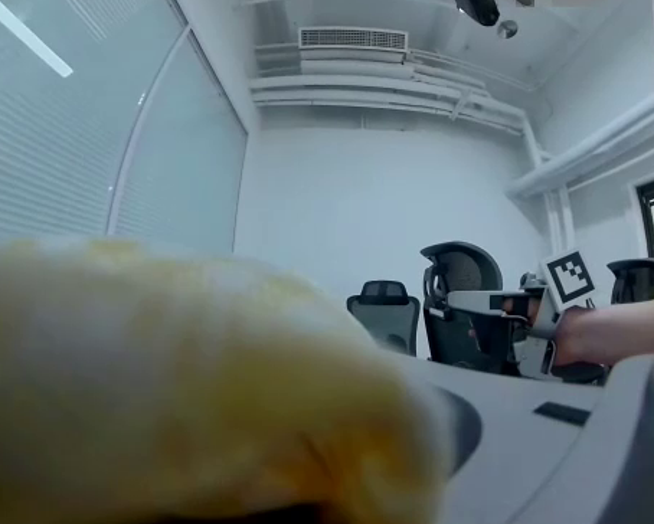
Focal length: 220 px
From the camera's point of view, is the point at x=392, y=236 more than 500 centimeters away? no
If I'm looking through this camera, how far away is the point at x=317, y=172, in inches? 78.7 inches
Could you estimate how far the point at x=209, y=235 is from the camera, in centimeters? 130.0 centimeters
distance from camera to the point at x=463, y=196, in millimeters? 1981 millimeters
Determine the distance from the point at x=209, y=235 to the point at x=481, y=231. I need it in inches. 95.3 inches
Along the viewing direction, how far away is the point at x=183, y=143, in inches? 36.5 inches
